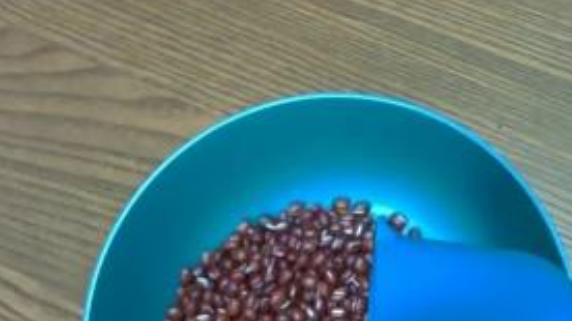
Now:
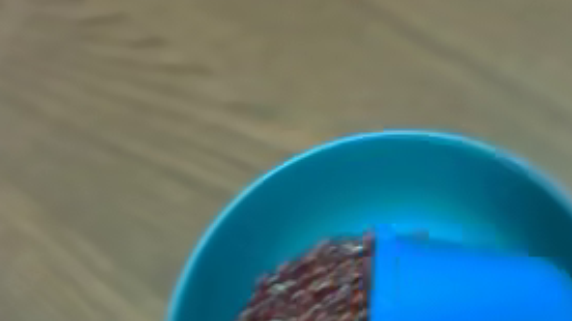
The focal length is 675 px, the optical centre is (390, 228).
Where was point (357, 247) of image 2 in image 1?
[278, 225]
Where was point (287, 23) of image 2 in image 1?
[180, 8]
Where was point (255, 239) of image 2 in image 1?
[167, 233]
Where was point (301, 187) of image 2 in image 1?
[203, 172]
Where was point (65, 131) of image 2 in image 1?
out of view
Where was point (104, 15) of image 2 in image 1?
out of view
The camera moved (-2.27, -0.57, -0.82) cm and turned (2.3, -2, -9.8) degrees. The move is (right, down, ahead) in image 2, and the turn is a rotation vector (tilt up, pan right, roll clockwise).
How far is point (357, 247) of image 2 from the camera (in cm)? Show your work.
Same point in image 1: (278, 225)
Lens distortion: small
Without the rotation = (278, 225) rotated by (-2.3, 2, 9.8) degrees = (302, 235)
Disparity in x = 302 − 357 = -55 px
Pixels from centre = 302 − 390 = -88 px
Depth = (focal length × move right − pixels from centre × move ahead) / disparity = (675 × (-2.27) − (-88) × (-0.82)) / (-55) = (-1532.25 − 72.16) / (-55) = -1604.41 / (-55) = 29.2 cm
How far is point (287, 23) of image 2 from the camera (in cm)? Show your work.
Same point in image 1: (180, 8)
Lens distortion: small
Without the rotation = (180, 8) rotated by (-2.3, 2, 9.8) degrees = (245, 10)
Disparity in x = 245 − 287 = -42 px
Pixels from centre = 245 − 390 = -145 px
Depth = (focal length × move right − pixels from centre × move ahead) / disparity = (675 × (-2.27) − (-145) × (-0.82)) / (-42) = (-1532.25 − 118.9) / (-42) = -1651.15 / (-42) = 39.3 cm
